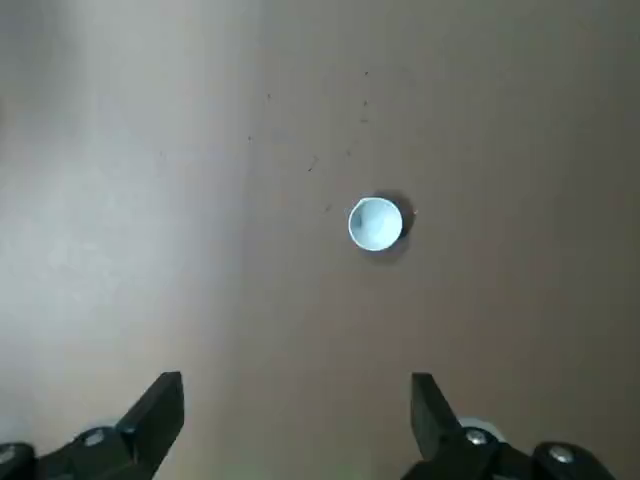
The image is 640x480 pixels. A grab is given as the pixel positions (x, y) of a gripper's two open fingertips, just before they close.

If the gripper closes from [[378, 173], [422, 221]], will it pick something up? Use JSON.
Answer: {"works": false, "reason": "misses"}

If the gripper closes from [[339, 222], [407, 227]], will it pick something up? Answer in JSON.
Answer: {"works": true}

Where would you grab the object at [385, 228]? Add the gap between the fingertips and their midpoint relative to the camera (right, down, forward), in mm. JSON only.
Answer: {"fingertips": [[345, 240], [403, 204]], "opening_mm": 86, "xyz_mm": [67, -24, 495]}

